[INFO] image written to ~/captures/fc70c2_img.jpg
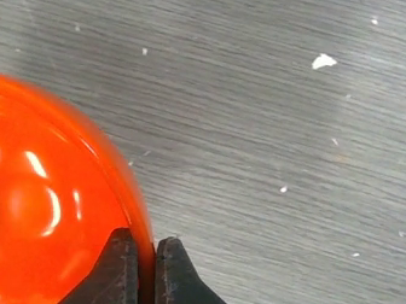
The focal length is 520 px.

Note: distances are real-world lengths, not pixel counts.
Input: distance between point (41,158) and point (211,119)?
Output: Approximately 11.4 centimeters
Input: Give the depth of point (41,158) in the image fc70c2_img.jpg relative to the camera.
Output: Approximately 15.6 centimeters
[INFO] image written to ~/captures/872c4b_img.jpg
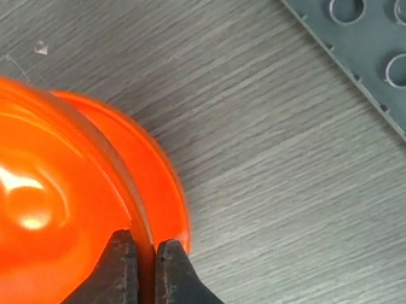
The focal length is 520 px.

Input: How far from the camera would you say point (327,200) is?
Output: Approximately 24.2 centimeters
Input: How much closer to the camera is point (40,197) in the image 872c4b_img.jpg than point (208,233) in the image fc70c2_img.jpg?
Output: 10.9 centimeters
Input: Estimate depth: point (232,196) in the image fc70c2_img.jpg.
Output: Approximately 26.3 centimeters
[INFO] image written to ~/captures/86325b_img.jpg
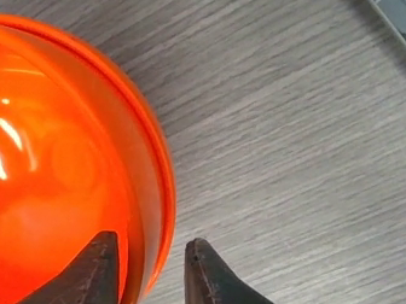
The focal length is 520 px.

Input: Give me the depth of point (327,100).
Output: Approximately 19.9 centimeters
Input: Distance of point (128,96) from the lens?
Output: Approximately 14.7 centimeters
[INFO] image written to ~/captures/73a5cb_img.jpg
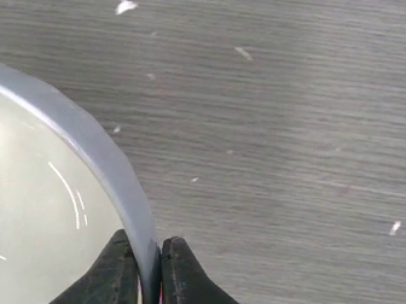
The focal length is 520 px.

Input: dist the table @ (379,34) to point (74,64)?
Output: Approximately 15.7 centimeters
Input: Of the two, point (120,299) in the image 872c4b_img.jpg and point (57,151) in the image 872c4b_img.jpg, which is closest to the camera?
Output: Point (120,299) in the image 872c4b_img.jpg
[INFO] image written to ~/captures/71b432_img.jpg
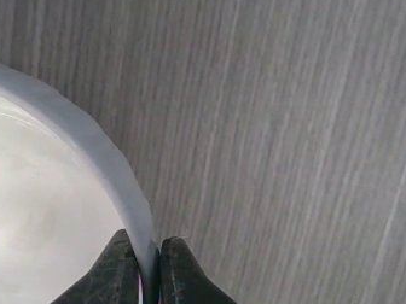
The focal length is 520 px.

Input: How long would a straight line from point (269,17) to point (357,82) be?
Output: Approximately 3.8 centimeters
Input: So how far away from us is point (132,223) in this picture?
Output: Approximately 11.9 centimeters
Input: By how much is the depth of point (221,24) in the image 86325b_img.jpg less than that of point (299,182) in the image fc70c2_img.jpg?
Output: 6.2 centimeters
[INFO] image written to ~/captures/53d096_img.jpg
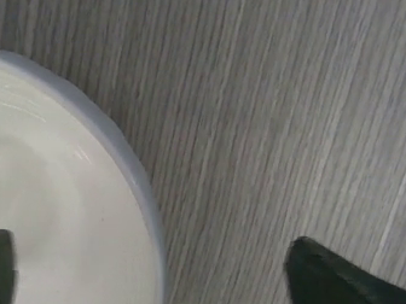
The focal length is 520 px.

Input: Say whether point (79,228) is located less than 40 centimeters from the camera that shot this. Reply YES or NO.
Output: YES
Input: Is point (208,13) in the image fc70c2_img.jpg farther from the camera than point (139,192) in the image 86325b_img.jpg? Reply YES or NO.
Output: YES
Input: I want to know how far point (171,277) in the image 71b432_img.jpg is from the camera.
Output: Approximately 10.5 centimeters
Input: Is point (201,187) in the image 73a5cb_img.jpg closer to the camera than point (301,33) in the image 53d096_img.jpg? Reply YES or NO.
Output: NO
